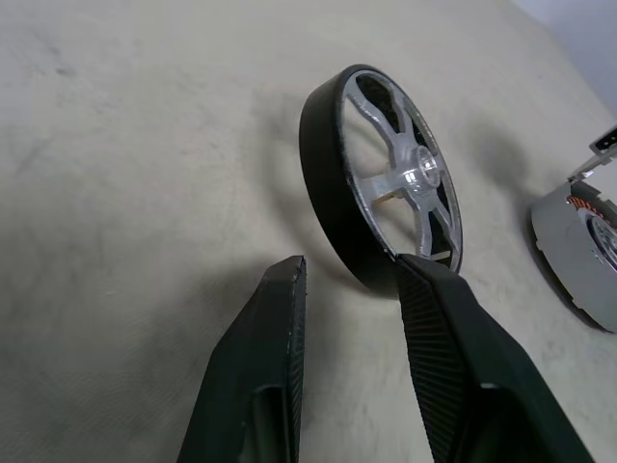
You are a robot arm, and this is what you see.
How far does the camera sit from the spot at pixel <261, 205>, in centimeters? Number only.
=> 13
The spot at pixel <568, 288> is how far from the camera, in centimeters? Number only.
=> 20
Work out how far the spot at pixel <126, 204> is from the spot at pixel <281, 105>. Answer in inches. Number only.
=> 3
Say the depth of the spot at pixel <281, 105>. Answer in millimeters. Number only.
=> 156
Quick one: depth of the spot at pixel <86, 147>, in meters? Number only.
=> 0.10
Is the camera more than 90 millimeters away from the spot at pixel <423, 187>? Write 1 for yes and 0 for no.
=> 1
